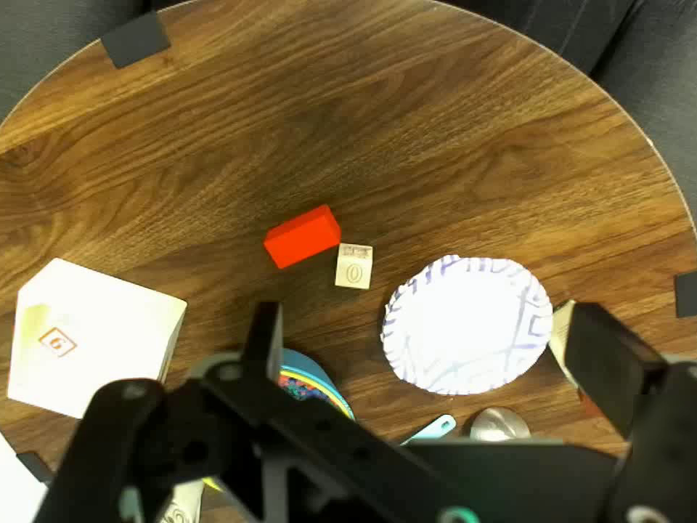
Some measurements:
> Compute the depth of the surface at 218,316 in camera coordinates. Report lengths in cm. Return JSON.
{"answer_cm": 52.8}
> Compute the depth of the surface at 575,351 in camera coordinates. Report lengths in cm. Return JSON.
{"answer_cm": 16.0}
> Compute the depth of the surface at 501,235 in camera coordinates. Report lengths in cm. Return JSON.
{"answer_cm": 48.1}
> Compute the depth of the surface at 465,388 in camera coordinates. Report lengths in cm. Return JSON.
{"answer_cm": 52.2}
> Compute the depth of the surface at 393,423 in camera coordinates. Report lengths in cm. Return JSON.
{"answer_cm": 58.9}
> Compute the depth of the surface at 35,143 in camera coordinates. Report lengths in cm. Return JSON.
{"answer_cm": 44.7}
